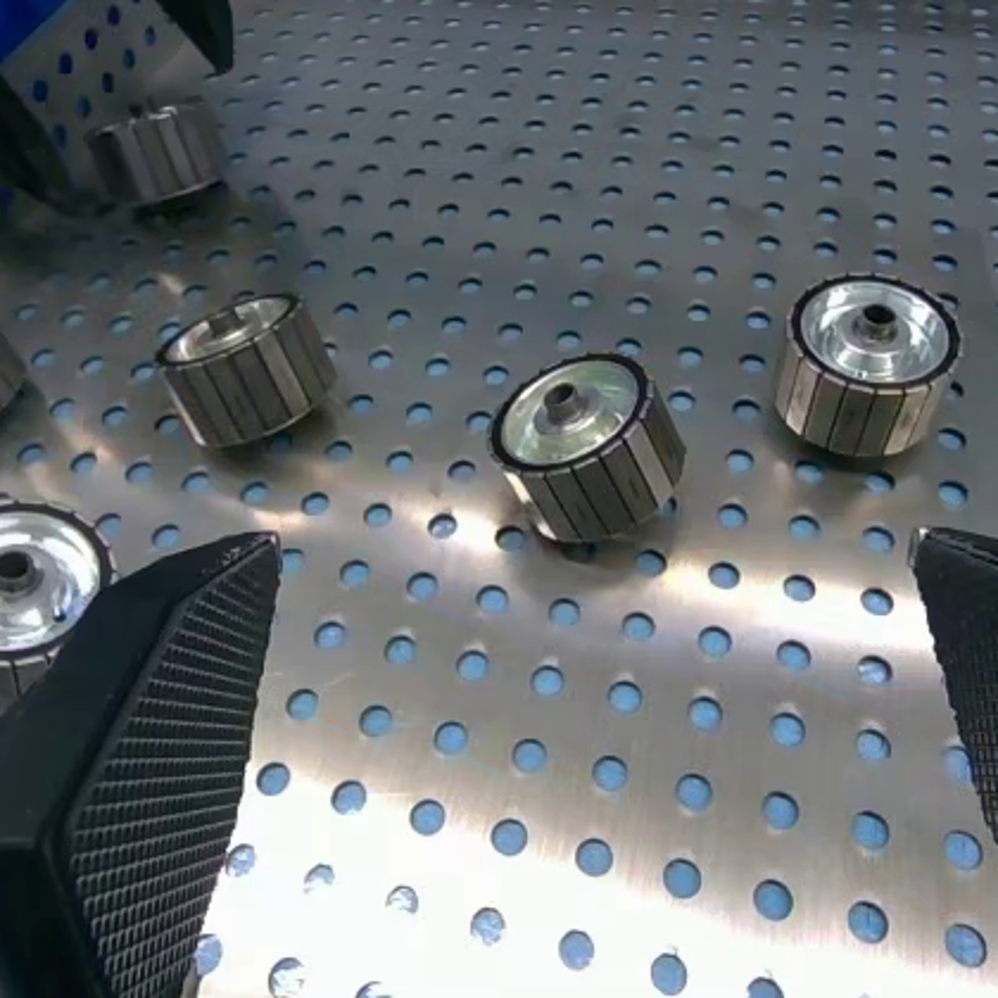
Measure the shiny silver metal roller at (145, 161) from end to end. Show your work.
True size ≈ 4.1 cm
Opposite edges: (101, 177), (220, 135)
Size in the image = √((220 − 101)² + (177 − 135)²) = 126 px
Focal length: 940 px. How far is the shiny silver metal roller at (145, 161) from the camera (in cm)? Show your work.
Distance = focal length × true size ÷ size in the image = 940 × 4.1 ÷ 126 = 30.6 cm
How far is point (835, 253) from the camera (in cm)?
27.8
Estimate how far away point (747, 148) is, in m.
0.310
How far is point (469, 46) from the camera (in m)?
0.365
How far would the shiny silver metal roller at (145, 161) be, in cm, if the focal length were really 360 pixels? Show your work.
Distance = focal length × true size ÷ size in the image = 360 × 4.1 ÷ 126 = 11.7 cm
